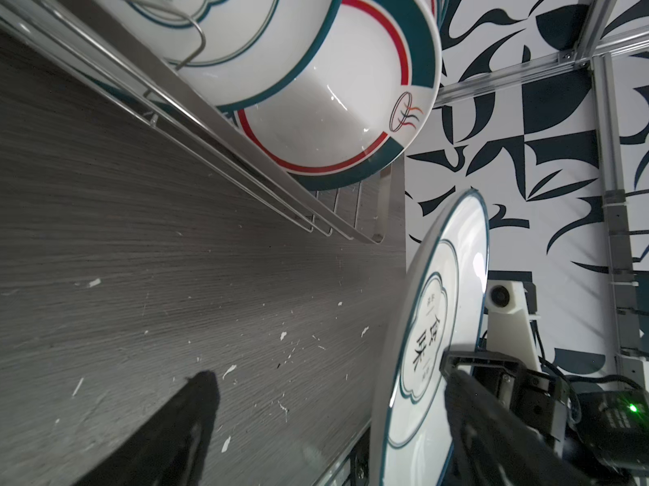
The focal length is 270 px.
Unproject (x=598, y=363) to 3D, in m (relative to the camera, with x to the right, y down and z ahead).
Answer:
(0.604, 0.248, 0.599)

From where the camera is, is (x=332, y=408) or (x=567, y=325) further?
(x=567, y=325)

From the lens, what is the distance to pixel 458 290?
0.721ft

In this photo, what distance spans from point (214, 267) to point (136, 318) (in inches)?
2.70

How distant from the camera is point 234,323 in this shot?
265 mm

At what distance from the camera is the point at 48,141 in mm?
156

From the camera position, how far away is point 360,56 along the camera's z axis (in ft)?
0.738

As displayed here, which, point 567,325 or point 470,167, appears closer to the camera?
point 567,325

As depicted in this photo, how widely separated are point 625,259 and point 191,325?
2.700 feet

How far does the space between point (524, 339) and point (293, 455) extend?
0.939 feet

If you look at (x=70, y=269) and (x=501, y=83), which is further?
(x=501, y=83)

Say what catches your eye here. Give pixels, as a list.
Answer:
- dish rack [224, 155]

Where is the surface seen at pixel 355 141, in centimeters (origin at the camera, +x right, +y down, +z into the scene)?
(3.5, -10.6, 29.8)

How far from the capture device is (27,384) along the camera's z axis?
151 millimetres

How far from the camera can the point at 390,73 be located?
0.785 feet

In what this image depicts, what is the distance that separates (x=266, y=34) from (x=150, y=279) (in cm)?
17.4

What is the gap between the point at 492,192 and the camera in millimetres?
721

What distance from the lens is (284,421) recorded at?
32.3 centimetres
